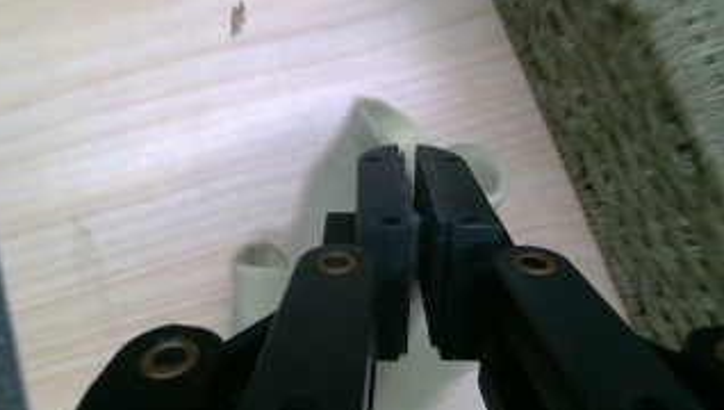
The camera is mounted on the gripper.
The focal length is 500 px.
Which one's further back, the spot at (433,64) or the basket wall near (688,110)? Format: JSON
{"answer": "spot at (433,64)"}
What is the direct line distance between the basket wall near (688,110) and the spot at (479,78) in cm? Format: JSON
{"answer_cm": 8.9}
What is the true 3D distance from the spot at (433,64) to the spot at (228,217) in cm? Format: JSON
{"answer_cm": 10.5}
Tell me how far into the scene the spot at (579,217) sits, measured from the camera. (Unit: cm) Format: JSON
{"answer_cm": 20.0}
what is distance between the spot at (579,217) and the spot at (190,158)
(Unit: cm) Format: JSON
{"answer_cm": 15.9}
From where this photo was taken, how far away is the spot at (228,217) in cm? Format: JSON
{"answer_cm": 19.4}
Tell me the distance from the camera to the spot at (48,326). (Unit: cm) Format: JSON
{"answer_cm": 18.6}
